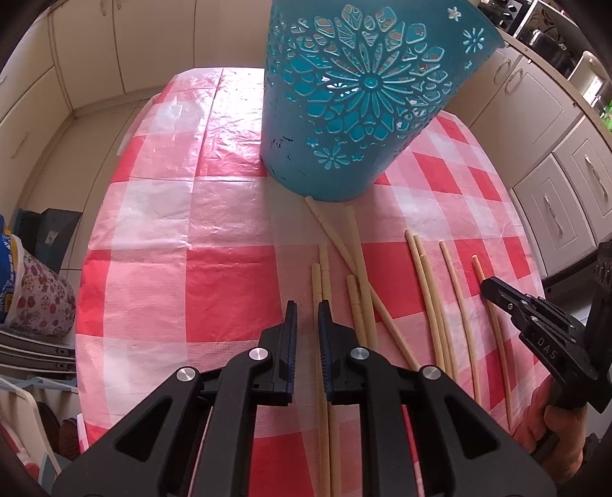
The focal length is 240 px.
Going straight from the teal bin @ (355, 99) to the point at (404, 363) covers 16 cm.
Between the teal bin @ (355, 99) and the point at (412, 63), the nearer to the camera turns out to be the point at (412, 63).
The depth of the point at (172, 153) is 16 cm.
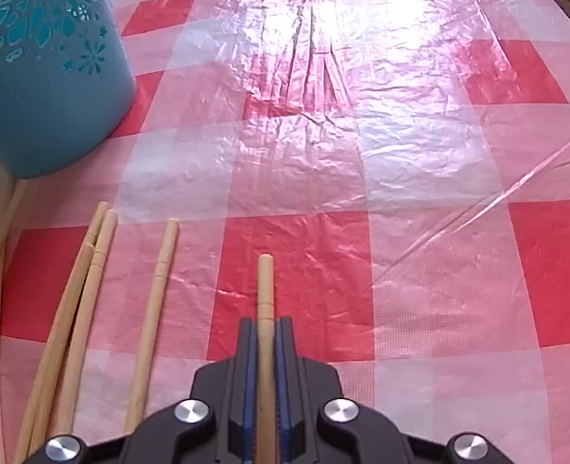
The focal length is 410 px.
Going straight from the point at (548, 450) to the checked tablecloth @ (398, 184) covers 11 cm.
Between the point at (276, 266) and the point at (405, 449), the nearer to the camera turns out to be the point at (405, 449).
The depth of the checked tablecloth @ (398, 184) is 15 cm.
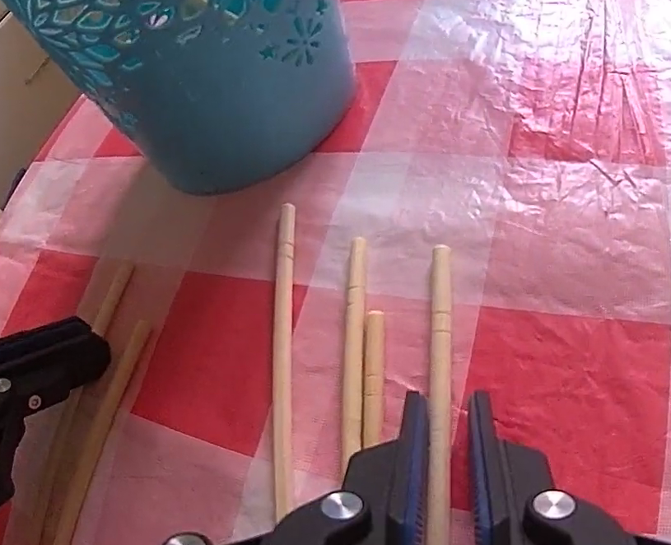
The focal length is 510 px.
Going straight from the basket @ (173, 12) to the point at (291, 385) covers 11 cm.
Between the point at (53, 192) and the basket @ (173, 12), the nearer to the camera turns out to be the basket @ (173, 12).
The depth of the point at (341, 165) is 19 cm.
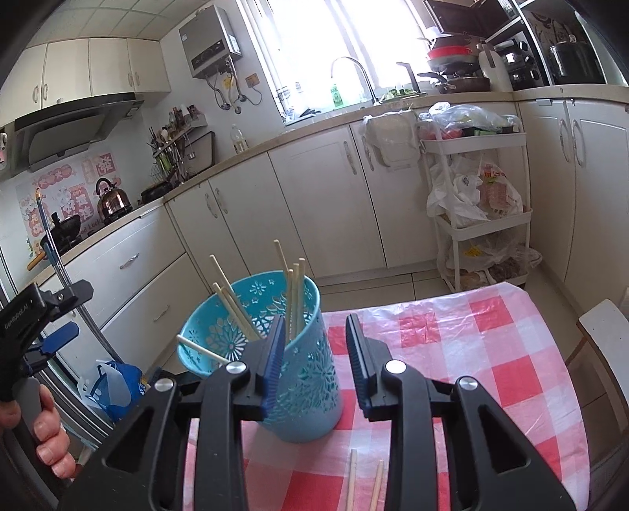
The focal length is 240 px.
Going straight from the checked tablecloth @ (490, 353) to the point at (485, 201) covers 79 cm.
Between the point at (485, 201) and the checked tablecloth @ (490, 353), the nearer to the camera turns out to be the checked tablecloth @ (490, 353).
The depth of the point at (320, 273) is 123 cm.
